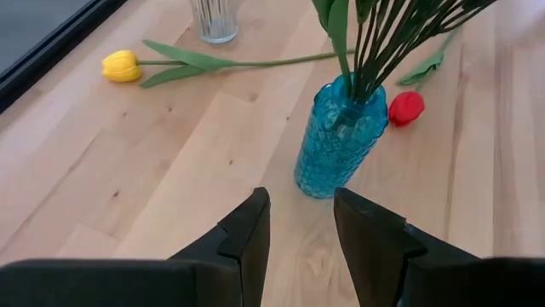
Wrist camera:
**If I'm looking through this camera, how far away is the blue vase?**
Around 0.195 meters.

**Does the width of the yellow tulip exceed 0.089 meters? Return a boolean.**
False

